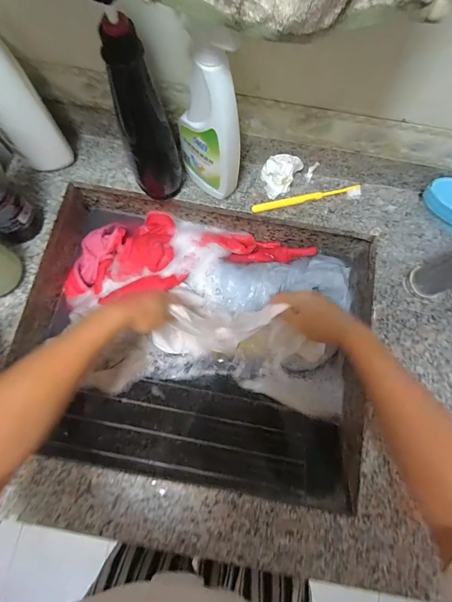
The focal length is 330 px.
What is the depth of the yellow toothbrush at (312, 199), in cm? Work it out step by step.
Edges: (250, 209), (360, 188)
Actual span across the line of sight ≈ 17.8 cm
Span in pixels = sqrt((360 - 250)^2 + (209 - 188)^2) = 112 px
Depth = focal length * actual span / span in pixels = 330 * 17.8 / 112 = 52.4 cm
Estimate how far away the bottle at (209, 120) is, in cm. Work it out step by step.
Edges: (209, 24), (209, 194)
Actual span across the line of sight ≈ 21.4 cm
Span in pixels = 194 - 24 = 170 px
Depth = focal length * actual span / span in pixels = 330 * 21.4 / 170 = 41.5 cm
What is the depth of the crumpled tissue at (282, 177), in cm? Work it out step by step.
Edges: (296, 156), (269, 199)
Actual span across the line of sight ≈ 8.0 cm
Span in pixels = sqrt((296 - 269)^2 + (199 - 156)^2) = 51 px
Depth = focal length * actual span / span in pixels = 330 * 8.0 / 51 = 51.8 cm
